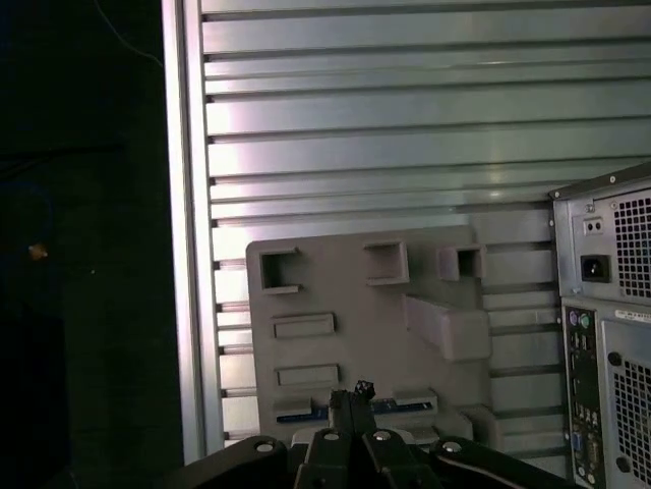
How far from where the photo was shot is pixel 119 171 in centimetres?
121.9

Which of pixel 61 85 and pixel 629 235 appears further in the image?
pixel 61 85

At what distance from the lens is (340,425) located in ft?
0.43

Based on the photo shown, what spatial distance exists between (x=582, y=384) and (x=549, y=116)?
9.93 inches

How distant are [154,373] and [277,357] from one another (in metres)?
0.99

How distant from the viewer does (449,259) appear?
0.35m

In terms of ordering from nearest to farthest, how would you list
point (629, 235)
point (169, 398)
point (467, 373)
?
point (629, 235)
point (467, 373)
point (169, 398)

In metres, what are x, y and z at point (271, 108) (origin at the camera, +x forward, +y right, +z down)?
(0.385, -0.051, -0.135)

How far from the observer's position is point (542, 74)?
392 mm

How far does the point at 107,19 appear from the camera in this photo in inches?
48.87

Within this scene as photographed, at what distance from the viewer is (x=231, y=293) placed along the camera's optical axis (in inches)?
14.90

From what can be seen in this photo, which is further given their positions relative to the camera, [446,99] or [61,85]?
[61,85]

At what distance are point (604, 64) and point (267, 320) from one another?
41.3 centimetres

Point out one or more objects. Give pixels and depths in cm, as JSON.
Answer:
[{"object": "grey fixture plate", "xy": [346, 295], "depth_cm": 37.3}]

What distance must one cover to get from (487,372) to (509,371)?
2.7 cm

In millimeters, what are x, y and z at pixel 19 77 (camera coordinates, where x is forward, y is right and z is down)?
(1229, -938, -530)

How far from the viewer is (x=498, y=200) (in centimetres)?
38.8

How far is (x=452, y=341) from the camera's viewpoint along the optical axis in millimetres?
237
